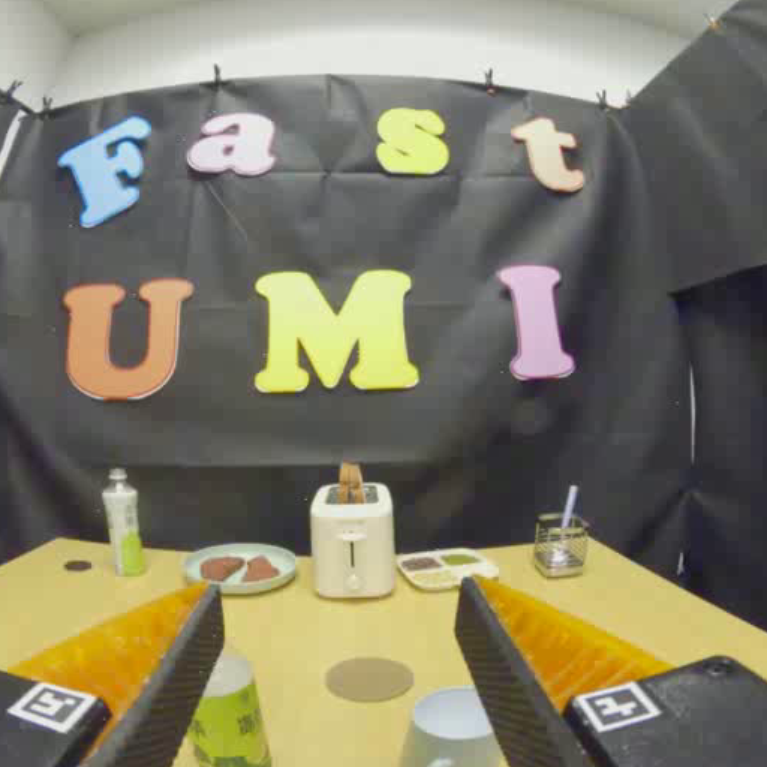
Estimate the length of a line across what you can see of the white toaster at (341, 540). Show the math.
Actual span ≈ 11.6 cm
Opposite edges: (312, 541), (393, 539)
Apparent span = √((393 - 312)² + (541 - 539)²) = 81 px
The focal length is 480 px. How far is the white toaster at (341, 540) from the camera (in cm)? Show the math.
Distance from the camera = focal length × actual span / apparent span = 480 × 11.6 / 81 = 68.7 cm
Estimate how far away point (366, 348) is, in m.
1.008
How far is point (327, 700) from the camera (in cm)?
38.6
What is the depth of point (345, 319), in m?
1.019
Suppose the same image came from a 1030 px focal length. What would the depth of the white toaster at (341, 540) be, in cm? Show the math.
Distance from the camera = focal length × actual span / apparent span = 1030 × 11.6 / 81 = 147.5 cm
